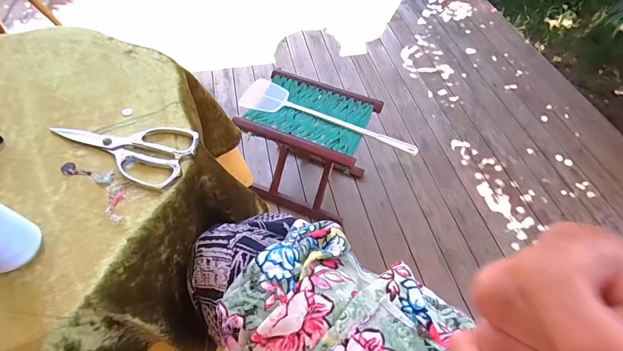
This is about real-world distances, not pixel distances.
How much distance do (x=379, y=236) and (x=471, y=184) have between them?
0.364 m

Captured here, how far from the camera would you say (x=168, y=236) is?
0.377 m

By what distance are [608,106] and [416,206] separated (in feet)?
4.415

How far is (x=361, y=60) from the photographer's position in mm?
1416

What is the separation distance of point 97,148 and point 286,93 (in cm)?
54.4

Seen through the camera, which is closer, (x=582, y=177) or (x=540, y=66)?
(x=582, y=177)

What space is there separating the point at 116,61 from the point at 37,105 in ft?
0.381

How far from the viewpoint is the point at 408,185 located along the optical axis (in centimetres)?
106.7

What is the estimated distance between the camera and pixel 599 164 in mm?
1159

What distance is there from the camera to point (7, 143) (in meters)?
0.396

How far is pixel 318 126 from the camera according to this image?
80.7cm

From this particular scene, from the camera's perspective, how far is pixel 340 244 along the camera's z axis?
1.260ft

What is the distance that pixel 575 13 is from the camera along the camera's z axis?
6.542 ft

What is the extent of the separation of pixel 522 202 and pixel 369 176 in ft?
1.565

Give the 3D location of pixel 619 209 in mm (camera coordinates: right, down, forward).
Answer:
(958, 106, 1051)

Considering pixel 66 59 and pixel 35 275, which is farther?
pixel 66 59

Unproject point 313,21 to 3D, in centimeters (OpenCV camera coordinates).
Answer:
(1.2, -74.1, 161.9)

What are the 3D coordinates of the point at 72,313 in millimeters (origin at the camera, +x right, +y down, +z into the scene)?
(-207, 119, 292)

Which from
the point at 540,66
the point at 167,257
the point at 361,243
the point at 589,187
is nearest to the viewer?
the point at 167,257

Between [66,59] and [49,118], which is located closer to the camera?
[49,118]

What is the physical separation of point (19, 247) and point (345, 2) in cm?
171.0

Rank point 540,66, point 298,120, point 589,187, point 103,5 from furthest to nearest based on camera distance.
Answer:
point 103,5, point 540,66, point 589,187, point 298,120

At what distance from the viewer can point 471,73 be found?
54.70 inches
